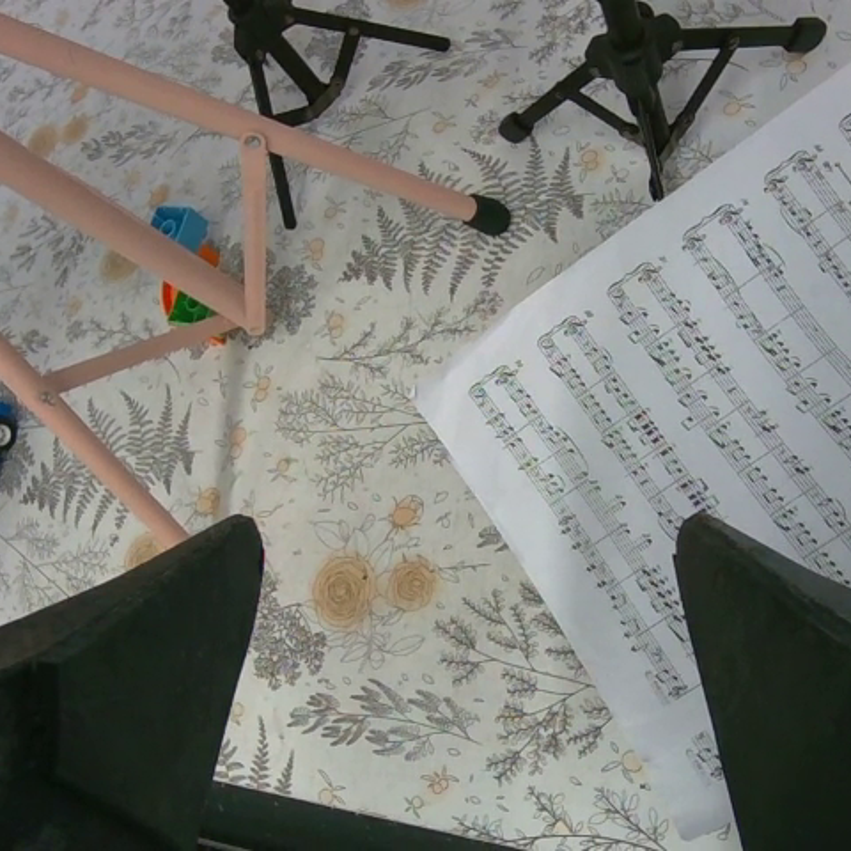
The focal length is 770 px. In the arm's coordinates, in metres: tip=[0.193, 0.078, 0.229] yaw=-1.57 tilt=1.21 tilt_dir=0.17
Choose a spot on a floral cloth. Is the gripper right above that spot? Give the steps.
Floral cloth: at (419, 710)
Spot straight below the gripper: (673, 607)
Offset right in the image ≈ -0.129 m
Offset up in the image ≈ -0.047 m
Image right, in the arm's axes = (cos(yaw), sin(yaw)) = (cos(-1.57), sin(-1.57)) = (0.001, -1.000)
Image up, in the arm's axes = (-sin(yaw), cos(yaw)) = (1.000, 0.001)
Move = offset right * image right + offset up * image up = -0.129 * (0.001, -1.000) + (-0.047) * (1.000, 0.001) = (-0.047, 0.129) m
Goal = tip + move = (0.193, 0.078) + (-0.047, 0.129) = (0.146, 0.207) m
Distance to move = sqrt((-0.047)^2 + 0.129^2) = 0.137 m
Lined up (within 0.02 m)? 0.137 >= 0.02, so no
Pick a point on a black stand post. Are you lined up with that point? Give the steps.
Black stand post: at (644, 39)
Spot straight below the gripper: (673, 607)
Offset right in the image ≈ 0.021 m (as if seen from straight overhead; perspective puts the point's pixel left of the landing spot)
Offset up in the image ≈ 0.231 m
Image right, in the arm's axes = (cos(yaw), sin(yaw)) = (cos(-1.57), sin(-1.57)) = (0.001, -1.000)
Image up, in the arm's axes = (-sin(yaw), cos(yaw)) = (1.000, 0.001)
Move = offset right * image right + offset up * image up = 0.021 * (0.001, -1.000) + 0.231 * (1.000, 0.001) = (0.231, -0.021) m
Goal = tip + move = (0.193, 0.078) + (0.231, -0.021) = (0.424, 0.057) m
Distance to move = sqrt(0.231^2 + (-0.021)^2) = 0.232 m
Lined up (within 0.02 m)? 0.232 >= 0.02, so no
